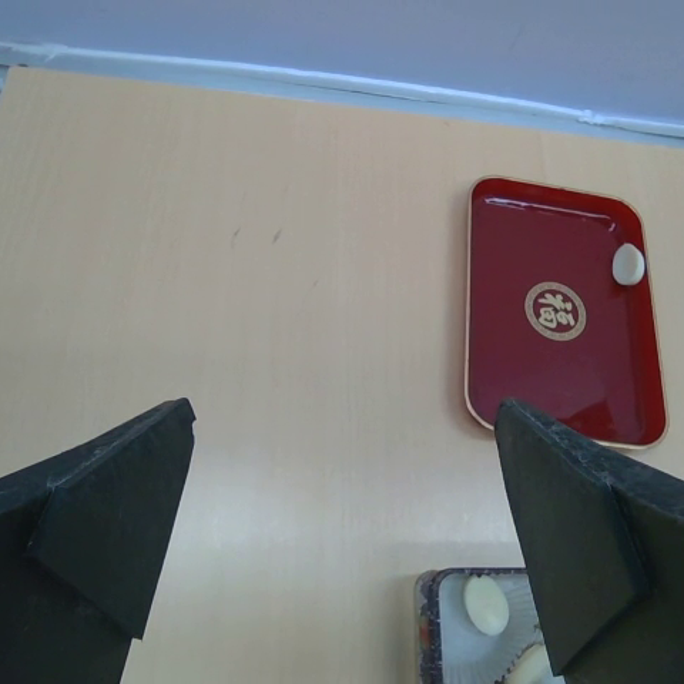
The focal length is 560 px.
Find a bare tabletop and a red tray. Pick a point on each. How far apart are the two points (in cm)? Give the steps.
Bare tabletop: at (262, 285), depth ≈ 44.6 cm
Red tray: at (533, 385), depth ≈ 45.1 cm
Gap in the image plane ≈ 23.2 cm
Depth gap = 45.1 - 44.6 = 0.5 cm
Distance = √(gap in the image plane² + depth gap²) = √(23.2² + 0.5²) = 23.2 cm
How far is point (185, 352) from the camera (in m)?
0.416
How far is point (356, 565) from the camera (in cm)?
38.0
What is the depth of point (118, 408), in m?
0.392
